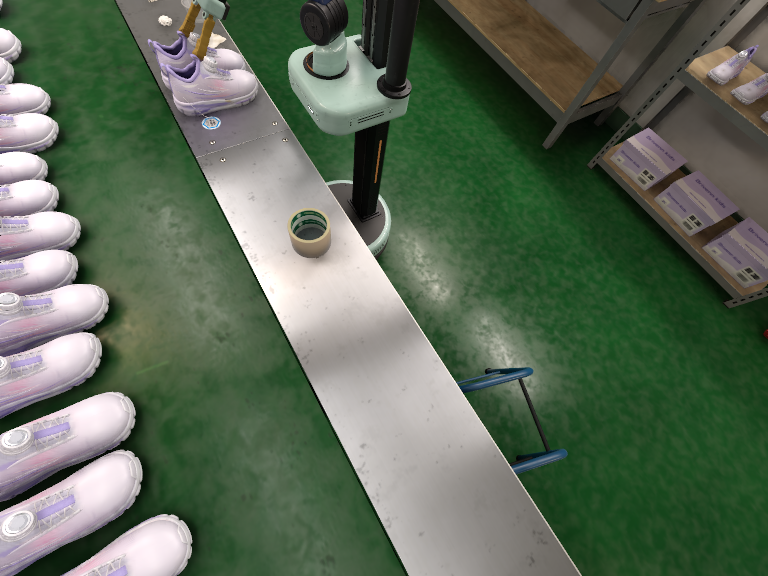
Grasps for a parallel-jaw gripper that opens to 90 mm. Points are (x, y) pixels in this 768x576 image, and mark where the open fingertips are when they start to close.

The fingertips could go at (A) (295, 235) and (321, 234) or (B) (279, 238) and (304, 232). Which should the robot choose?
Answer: B

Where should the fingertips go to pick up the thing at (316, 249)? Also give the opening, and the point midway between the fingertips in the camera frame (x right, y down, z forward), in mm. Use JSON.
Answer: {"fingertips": [[290, 243], [331, 239]], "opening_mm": 90, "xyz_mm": [-159, -101, 721]}

